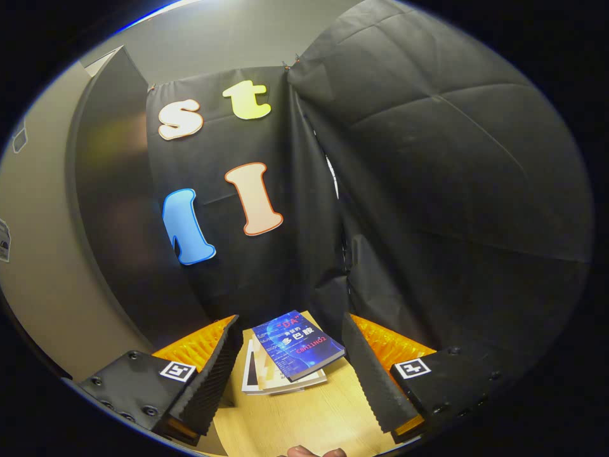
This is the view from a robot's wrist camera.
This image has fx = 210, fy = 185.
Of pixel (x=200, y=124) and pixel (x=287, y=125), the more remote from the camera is pixel (x=287, y=125).
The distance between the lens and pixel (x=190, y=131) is 63 cm.
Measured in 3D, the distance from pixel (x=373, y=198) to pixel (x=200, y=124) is 74 cm.
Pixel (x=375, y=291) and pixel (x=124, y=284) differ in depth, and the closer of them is pixel (x=124, y=284).
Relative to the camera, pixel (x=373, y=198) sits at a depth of 62 cm.
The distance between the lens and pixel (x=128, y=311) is 18 cm.
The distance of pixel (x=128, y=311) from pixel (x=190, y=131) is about 76 cm.
